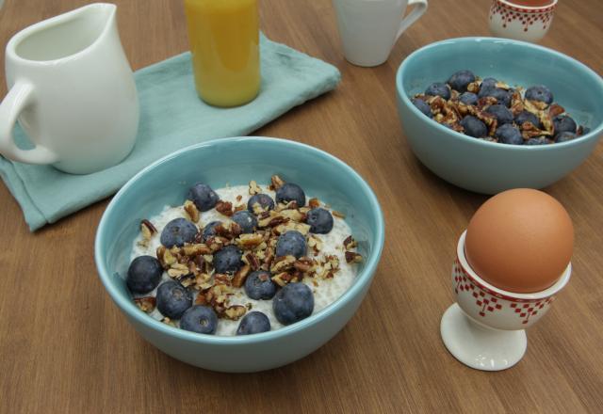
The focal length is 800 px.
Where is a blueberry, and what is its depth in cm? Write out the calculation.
Location: (293, 303)
Endpoints: (276, 318), (309, 288)
Apparent size = √((309 − 276)² + (318 − 288)²) = 45 px
Actual size ≈ 1.9 cm
Distance = focal length × actual size / apparent size = 800 × 1.9 / 45 = 33.8 cm
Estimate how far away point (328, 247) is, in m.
0.39
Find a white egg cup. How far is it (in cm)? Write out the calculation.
Location: (491, 317)
Endpoints: (442, 339), (570, 275)
Apparent size = √((570 − 442)² + (339 − 275)²) = 143 px
Actual size ≈ 6.2 cm
Distance = focal length × actual size / apparent size = 800 × 6.2 / 143 = 34.7 cm
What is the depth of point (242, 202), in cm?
41.9
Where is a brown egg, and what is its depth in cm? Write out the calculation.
Location: (520, 241)
Endpoints: (465, 254), (573, 227)
Apparent size = √((573 − 465)² + (254 − 227)²) = 111 px
Actual size ≈ 4.5 cm
Distance = focal length × actual size / apparent size = 800 × 4.5 / 111 = 32.4 cm
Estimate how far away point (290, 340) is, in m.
0.32
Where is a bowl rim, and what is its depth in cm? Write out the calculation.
Location: (255, 337)
Endpoints: (97, 272), (382, 230)
Apparent size = √((382 − 97)² + (272 − 230)²) = 288 px
Actual size ≈ 11.7 cm
Distance = focal length × actual size / apparent size = 800 × 11.7 / 288 = 32.5 cm
